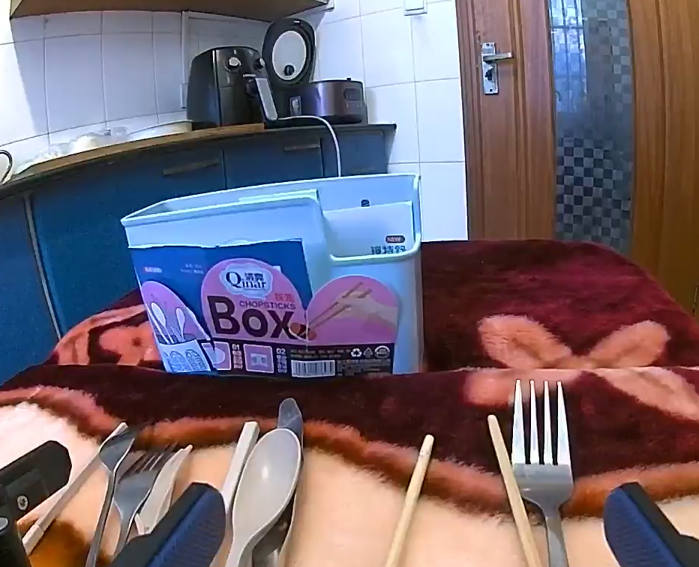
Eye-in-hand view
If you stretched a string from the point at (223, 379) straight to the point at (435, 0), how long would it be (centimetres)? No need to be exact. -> About 155 cm.
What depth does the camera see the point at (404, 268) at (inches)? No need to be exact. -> About 10 in.
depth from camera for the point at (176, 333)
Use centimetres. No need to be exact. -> About 28 cm.
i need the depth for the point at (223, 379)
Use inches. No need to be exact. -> About 11 in.
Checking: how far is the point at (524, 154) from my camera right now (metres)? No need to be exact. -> About 1.36 m.
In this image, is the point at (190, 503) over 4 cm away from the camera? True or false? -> True.
